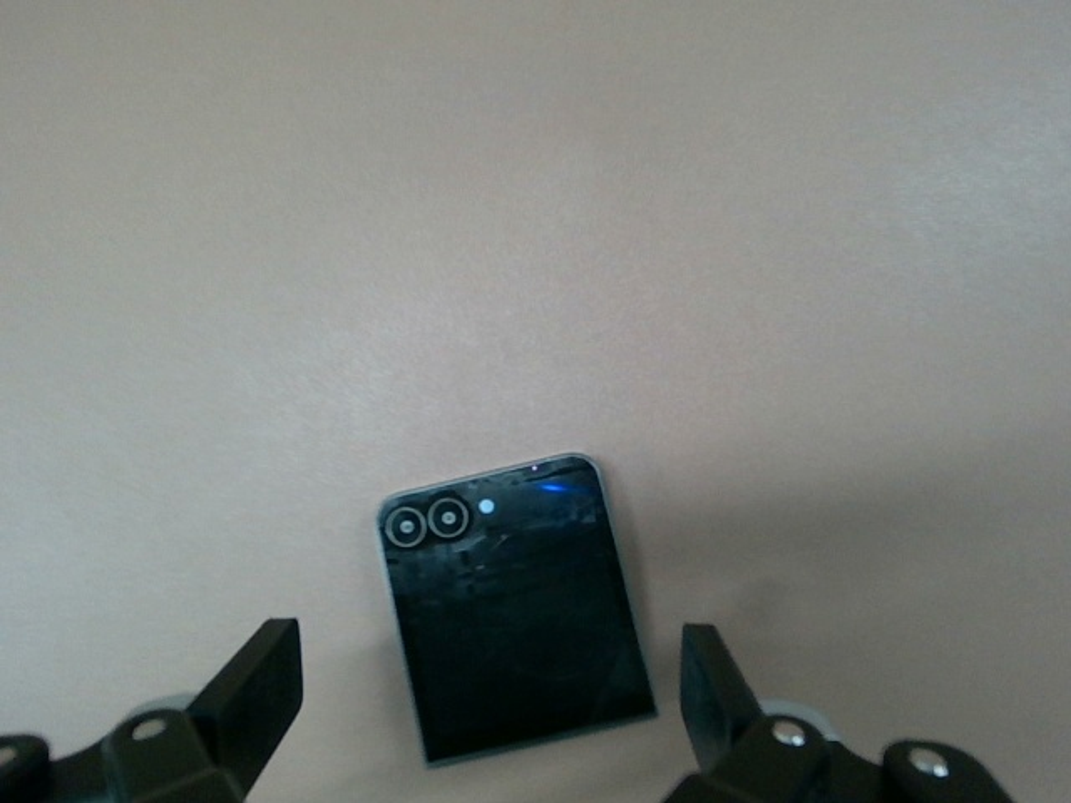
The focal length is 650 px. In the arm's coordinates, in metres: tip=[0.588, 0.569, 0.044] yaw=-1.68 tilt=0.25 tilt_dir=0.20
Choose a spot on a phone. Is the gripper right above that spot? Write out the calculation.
Phone: at (504, 567)
Going straight down, the gripper lands at: (514, 607)
Error right in the image: about -0.003 m
Error up in the image: about 0.013 m
Image right, in the arm's axes = (cos(yaw), sin(yaw)) = (cos(-1.68), sin(-1.68)) = (-0.109, -0.994)
Image up, in the arm's axes = (-sin(yaw), cos(yaw)) = (0.994, -0.109)
Move = error right * image right + error up * image up = -0.003 * (-0.109, -0.994) + 0.013 * (0.994, -0.109) = (0.013, 0.002) m
Goal = tip + move = (0.588, 0.569) + (0.013, 0.002) = (0.601, 0.571) m
Length of the move = sqrt(0.013^2 + 0.002^2) = 0.013 m
Lined up (within 0.02 m)? 0.013 < 0.02, so yes
